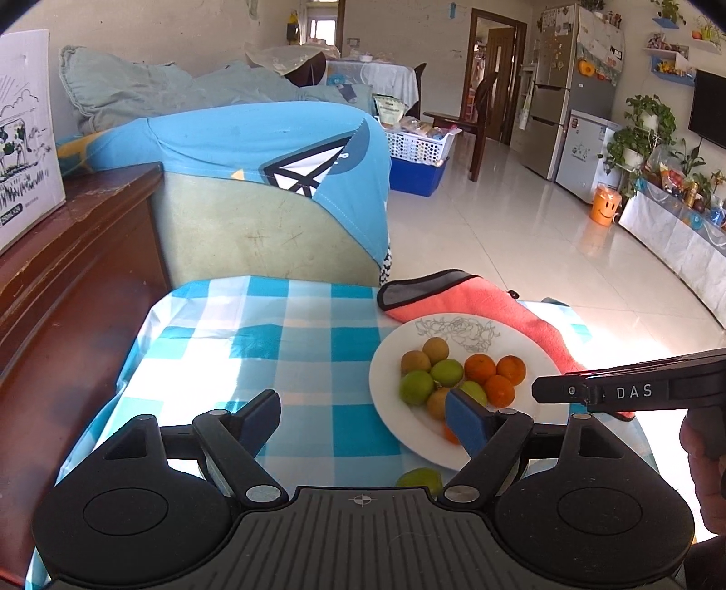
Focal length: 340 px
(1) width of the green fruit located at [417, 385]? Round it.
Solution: roughly 0.03 m
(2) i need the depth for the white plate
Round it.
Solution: roughly 0.38 m
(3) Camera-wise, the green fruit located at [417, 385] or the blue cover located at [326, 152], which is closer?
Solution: the green fruit
